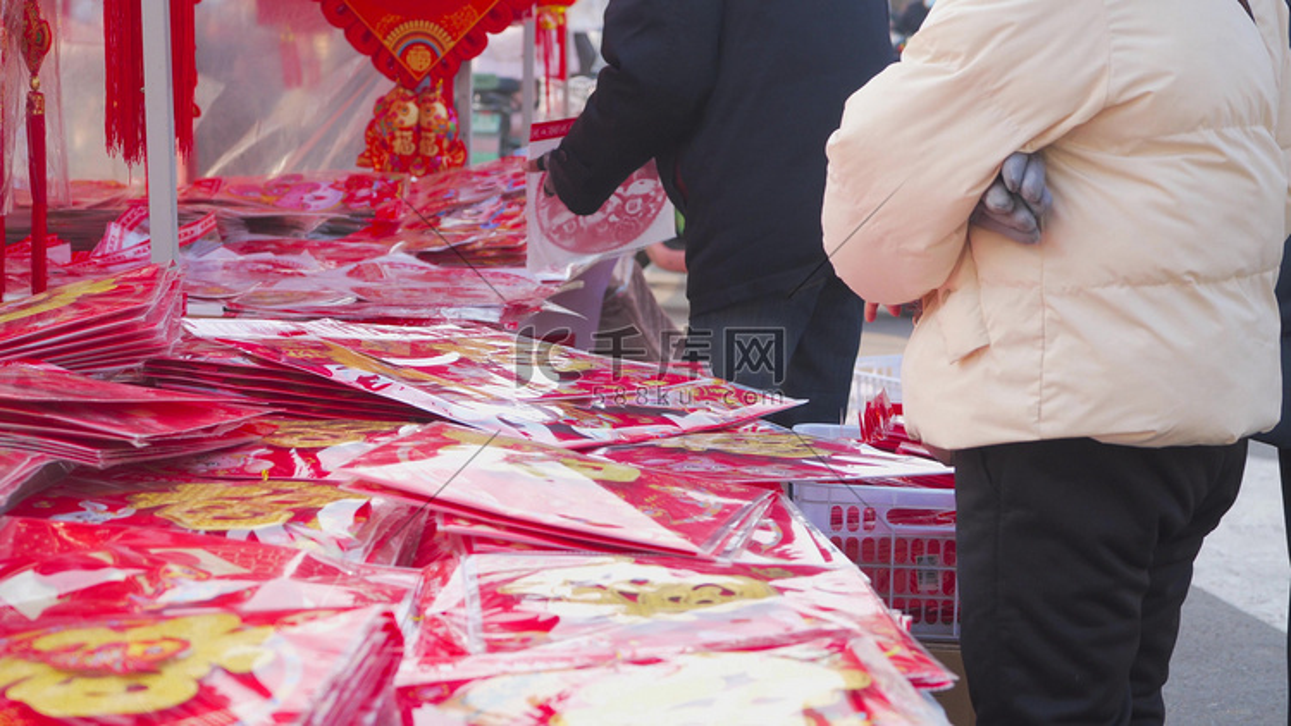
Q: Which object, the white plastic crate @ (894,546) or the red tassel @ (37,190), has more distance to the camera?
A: The red tassel.
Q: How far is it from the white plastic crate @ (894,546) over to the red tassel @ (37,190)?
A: The distance is about 1288 mm.
